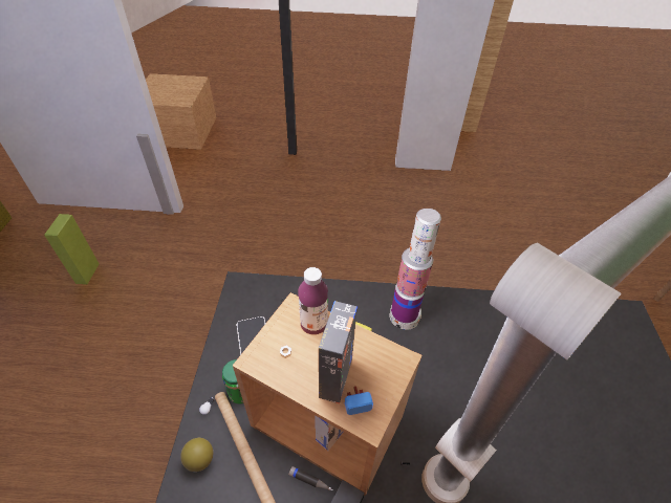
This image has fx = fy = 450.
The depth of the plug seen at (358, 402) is 0.751 m.
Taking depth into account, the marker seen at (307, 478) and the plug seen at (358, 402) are 0.313 m apart.
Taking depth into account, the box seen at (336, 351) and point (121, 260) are 1.951 m apart.
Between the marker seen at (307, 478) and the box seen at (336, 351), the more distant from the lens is the marker.
